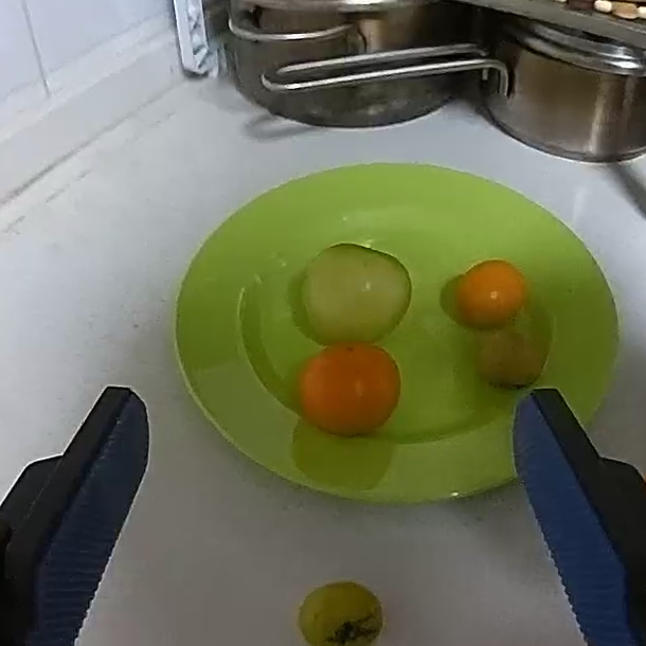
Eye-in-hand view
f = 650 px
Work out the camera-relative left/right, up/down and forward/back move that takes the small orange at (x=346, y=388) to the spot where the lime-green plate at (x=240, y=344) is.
Left by 5.0 cm, up by 0.8 cm and forward by 5.2 cm.
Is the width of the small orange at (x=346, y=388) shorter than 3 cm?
No.
